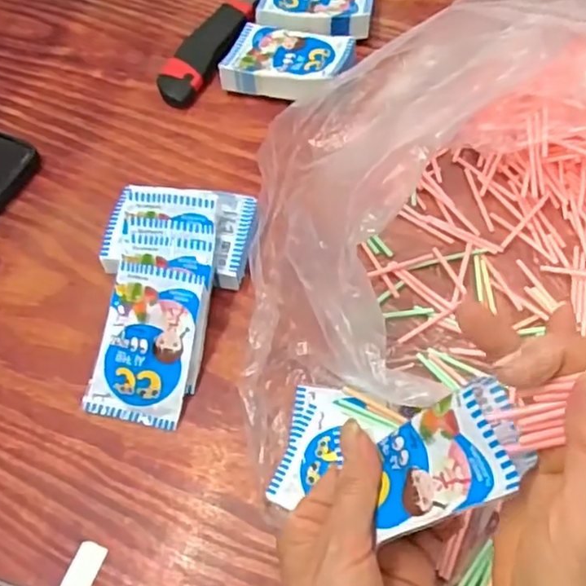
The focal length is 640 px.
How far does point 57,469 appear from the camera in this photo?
415mm

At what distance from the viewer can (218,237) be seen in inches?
18.14

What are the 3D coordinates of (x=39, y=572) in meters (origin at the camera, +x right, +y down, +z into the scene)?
(-0.151, 0.167, 0.384)

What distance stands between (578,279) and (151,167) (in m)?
0.348

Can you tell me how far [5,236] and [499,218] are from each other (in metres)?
0.387

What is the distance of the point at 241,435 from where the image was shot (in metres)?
0.418

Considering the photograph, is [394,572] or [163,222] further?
[163,222]

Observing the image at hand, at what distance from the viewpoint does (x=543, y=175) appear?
481 millimetres

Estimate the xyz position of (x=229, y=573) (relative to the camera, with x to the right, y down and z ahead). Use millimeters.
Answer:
(-37, 165, 374)

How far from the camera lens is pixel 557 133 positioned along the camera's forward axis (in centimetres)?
47.6

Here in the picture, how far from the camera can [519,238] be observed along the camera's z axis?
470 mm

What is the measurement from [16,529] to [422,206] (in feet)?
1.175

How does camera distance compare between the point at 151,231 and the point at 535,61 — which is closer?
the point at 535,61

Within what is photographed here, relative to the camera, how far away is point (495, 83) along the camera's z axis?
0.385 metres

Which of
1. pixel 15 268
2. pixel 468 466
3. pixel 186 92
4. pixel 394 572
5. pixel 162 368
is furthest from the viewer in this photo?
pixel 186 92

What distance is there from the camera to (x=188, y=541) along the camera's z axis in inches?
15.12

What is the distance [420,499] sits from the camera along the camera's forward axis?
10.89 inches

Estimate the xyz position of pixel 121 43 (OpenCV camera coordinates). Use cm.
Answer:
(-16.6, -24.1, 62.8)

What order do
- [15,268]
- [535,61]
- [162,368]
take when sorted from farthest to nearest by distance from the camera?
[15,268], [162,368], [535,61]

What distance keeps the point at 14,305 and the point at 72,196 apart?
0.346 ft

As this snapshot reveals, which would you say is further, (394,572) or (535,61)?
(535,61)

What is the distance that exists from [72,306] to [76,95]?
228 mm

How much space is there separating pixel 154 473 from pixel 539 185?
0.345 meters
